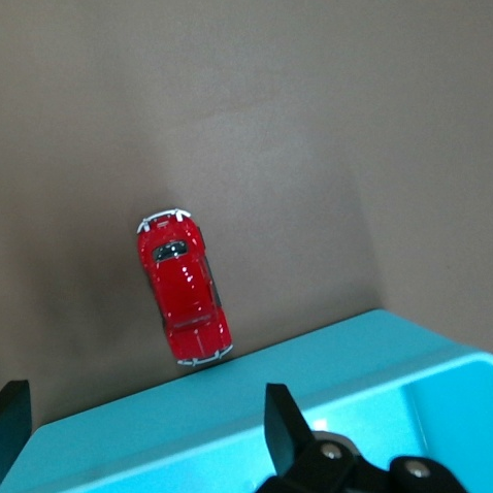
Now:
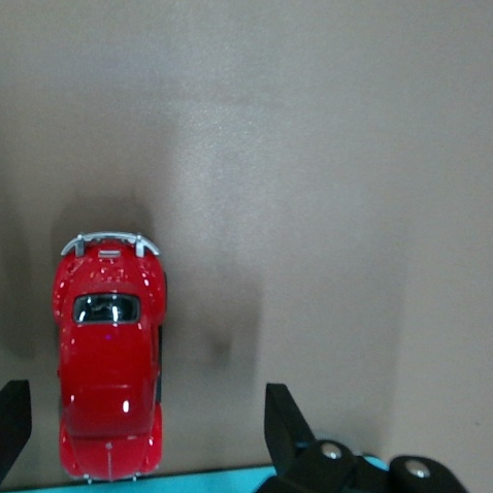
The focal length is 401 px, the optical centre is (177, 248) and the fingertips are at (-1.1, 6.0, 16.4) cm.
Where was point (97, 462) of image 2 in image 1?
[193, 345]
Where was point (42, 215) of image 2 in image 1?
[120, 215]
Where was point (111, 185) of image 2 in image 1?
[153, 186]
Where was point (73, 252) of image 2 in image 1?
[143, 229]
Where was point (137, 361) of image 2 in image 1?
[195, 274]
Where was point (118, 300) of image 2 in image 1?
[174, 245]
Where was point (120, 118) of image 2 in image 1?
[145, 148]
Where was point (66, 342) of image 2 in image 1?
[153, 276]
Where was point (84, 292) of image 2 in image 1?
[154, 247]
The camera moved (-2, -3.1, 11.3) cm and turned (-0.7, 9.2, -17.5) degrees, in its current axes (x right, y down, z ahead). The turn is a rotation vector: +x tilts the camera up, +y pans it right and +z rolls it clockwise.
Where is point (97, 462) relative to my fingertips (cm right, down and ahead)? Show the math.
Match in image 1: (193, 345)
Lens distortion: small
Without the rotation = (193, 345) rotated by (0.7, -9.2, 17.5) degrees = (100, 332)
Disparity in y = 332 - 462 = -130 px
Pixels from centre = 332 - 248 = 84 px
Depth = (focal length · move down - pixels from centre · move ahead) / disparity = (401 · (-3.1) - 84 · 11.3) / (-130) = (-1243.1 - 949.2) / (-130) = -2192.3 / (-130) = 16.9 cm
Right of the camera = (x - centre x) · depth / focal length = (97 - 177) · 16.9 / 401 = -3.4 cm
Down from the camera = (y - centre y) · depth / focal length = (462 - 248) · 16.9 / 401 = 9.0 cm
From the fingertips = (right, down, depth) - fingertips = (-3.4, 9.0, 16.9) - (-1.1, 6.0, 16.4) = (-2.3, 3.0, 0.5) cm
If I closed now, would that point be between the fingertips? no
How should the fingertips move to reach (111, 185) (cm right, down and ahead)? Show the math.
Match in image 1: (153, 186)
Lens distortion: small, but the shift is too small to rely on once the turn is undone
Estimated depth ≈ 16.9 cm
Right of the camera = (x - centre x) · depth / focal length = (111 - 177) · 16.9 / 401 = -2.8 cm
Down from the camera = (y - centre y) · depth / focal length = (185 - 248) · 16.9 / 401 = -2.7 cm
From the fingertips = (right, down, depth) - fingertips = (-2.8, -2.7, 16.9) - (-1.1, 6.0, 16.4) = (-1.7, -8.7, 0.5) cm
If I closed now, would that point be between the fingertips? no
